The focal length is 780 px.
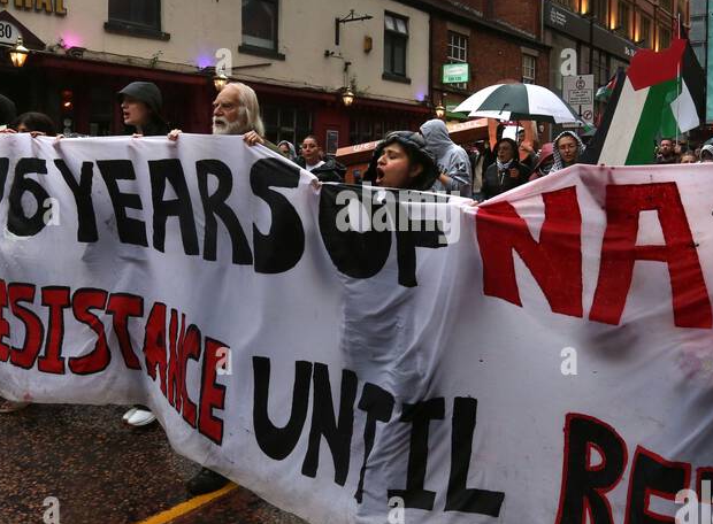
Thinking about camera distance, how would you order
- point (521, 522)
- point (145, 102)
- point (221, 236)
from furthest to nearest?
point (145, 102) → point (221, 236) → point (521, 522)

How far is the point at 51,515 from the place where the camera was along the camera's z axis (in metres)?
3.81

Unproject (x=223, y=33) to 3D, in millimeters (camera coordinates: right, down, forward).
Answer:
(-3158, -5499, 18985)

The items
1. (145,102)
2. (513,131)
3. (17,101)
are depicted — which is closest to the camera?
(145,102)

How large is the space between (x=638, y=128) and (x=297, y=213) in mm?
2396

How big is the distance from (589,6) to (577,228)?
121 feet

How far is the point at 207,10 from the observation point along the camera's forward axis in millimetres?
18582

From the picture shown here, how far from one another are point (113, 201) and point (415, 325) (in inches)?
94.2

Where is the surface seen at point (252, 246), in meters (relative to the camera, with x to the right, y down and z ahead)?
(-0.51, -0.08, 3.89)

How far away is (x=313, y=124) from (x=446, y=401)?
1953cm

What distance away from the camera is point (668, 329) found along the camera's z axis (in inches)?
106

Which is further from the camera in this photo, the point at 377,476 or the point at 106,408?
the point at 106,408

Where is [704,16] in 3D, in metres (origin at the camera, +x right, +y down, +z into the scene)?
(32.44, -22.84, 70.83)

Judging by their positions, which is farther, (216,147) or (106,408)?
(106,408)

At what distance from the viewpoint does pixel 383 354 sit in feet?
10.7

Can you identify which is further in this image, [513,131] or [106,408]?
[513,131]

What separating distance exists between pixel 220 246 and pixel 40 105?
44.9 ft

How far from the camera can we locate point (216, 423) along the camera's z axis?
389cm

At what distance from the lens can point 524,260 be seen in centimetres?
305

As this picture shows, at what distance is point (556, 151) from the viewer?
33.1 ft

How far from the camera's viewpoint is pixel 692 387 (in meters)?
2.61

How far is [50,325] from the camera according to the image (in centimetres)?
497

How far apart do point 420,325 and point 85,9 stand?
49.7ft
